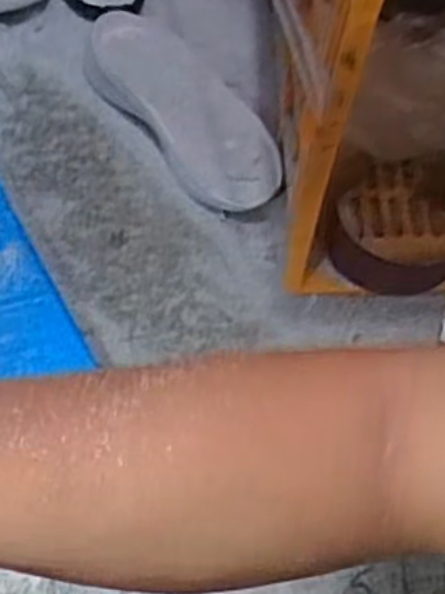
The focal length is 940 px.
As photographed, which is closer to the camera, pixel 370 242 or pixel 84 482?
pixel 84 482

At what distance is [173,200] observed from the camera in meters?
0.988

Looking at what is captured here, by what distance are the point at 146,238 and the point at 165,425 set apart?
2.135 feet

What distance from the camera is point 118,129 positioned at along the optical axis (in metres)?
1.007

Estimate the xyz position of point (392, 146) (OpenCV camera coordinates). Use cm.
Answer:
(15.6, -13.8, 86.5)

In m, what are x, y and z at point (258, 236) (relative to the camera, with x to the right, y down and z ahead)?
(0.037, -0.062, 0.971)

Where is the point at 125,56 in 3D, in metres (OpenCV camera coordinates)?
(-0.104, -0.259, 1.019)

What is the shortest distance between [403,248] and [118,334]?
0.968ft

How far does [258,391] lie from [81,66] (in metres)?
0.757

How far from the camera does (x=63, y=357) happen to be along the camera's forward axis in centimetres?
86.7

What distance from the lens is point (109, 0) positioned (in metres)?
1.070

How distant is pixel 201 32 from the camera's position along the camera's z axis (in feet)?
3.542

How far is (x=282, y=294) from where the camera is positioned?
950 mm

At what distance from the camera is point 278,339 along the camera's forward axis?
926 millimetres

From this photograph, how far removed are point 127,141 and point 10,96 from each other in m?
0.149

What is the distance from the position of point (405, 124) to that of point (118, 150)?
0.316 metres

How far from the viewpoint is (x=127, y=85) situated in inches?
39.58

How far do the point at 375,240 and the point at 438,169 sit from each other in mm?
102

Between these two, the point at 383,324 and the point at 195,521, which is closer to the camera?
the point at 195,521

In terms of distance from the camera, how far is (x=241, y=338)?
0.923 metres
